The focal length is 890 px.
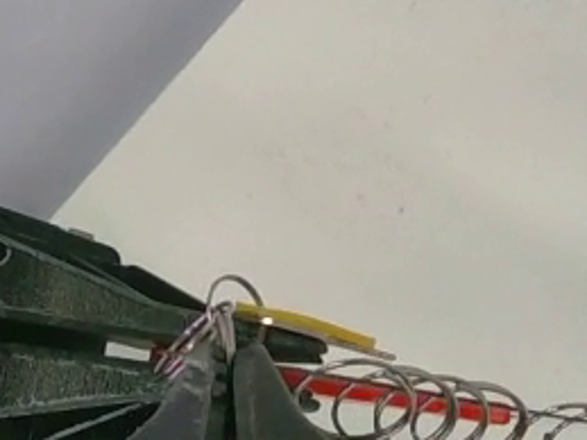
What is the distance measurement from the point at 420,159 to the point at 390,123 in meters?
0.045

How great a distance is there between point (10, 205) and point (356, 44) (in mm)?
360

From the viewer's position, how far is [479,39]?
2.111 ft

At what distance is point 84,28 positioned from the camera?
787 millimetres

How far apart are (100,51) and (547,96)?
1.352 ft

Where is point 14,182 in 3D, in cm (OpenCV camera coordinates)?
(-26.1, -3.5, 81.4)

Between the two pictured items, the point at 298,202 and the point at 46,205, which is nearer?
the point at 298,202

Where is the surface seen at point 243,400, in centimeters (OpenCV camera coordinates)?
(-0.7, 2.3, 11.4)

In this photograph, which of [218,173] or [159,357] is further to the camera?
[218,173]

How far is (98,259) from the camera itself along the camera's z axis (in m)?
0.248

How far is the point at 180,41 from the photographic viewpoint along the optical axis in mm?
852

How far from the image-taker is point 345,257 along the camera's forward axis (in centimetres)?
60.1

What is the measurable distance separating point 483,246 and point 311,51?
0.250 meters

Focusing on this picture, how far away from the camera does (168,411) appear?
4.21 inches

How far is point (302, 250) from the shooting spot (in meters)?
0.621

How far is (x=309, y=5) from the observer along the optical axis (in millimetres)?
755

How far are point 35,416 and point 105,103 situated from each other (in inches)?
25.32

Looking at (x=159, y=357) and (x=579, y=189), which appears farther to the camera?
(x=579, y=189)

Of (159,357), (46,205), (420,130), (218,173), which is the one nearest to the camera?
(159,357)

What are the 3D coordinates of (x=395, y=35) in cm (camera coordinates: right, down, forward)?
(7.7, -14.0, 68.6)

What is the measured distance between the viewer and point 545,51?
610mm

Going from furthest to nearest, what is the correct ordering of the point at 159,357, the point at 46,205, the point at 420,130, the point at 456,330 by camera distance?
1. the point at 46,205
2. the point at 420,130
3. the point at 456,330
4. the point at 159,357
